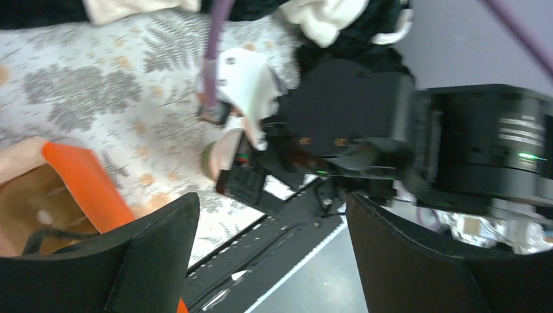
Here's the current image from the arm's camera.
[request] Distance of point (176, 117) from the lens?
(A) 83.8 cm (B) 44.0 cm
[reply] B
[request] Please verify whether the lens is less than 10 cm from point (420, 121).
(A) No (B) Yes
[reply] A
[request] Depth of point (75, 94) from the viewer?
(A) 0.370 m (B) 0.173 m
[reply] A
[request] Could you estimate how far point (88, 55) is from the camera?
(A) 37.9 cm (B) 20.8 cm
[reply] A
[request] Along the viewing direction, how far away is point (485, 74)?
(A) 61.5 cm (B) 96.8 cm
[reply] A
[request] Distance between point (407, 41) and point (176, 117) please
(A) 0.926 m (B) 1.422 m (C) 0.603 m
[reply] C
